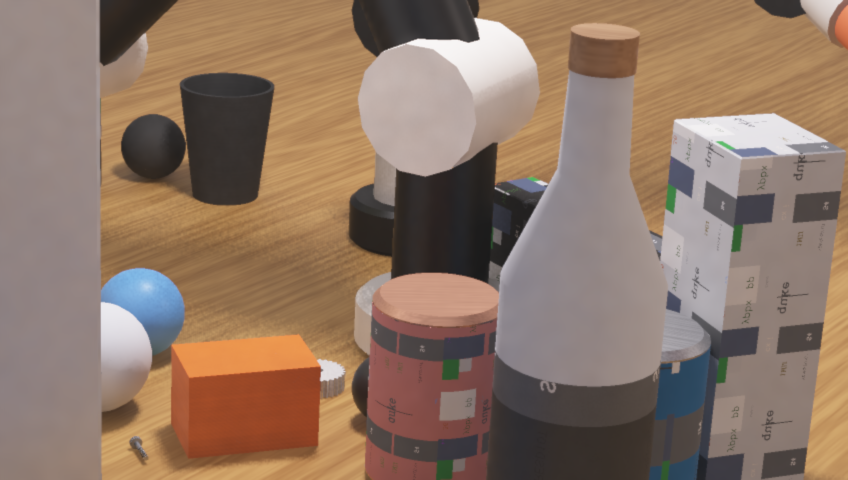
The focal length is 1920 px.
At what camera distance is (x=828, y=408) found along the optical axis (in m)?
1.208

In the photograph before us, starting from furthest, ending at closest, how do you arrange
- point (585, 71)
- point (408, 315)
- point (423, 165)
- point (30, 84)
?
point (423, 165)
point (408, 315)
point (30, 84)
point (585, 71)

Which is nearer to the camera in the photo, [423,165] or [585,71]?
[585,71]

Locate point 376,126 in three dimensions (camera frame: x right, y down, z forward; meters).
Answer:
(-0.030, -0.071, 1.197)

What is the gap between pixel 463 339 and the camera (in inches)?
40.42

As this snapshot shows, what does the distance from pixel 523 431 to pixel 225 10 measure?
1.367 metres

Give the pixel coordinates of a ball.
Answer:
(153, 146)

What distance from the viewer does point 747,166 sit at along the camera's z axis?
39.00 inches

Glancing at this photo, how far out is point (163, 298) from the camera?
47.37 inches

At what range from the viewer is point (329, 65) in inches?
76.86

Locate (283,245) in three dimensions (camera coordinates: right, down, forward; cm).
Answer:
(-10.5, 0.4, 143.9)

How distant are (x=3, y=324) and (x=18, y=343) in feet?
0.050

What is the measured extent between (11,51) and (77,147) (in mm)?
66

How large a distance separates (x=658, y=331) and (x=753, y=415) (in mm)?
208

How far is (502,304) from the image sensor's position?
86.5 centimetres

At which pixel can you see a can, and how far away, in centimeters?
[430,378], 103.2 centimeters

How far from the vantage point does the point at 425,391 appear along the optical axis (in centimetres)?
103.5

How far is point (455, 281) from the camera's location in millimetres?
1075

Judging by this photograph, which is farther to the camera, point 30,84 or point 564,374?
point 30,84
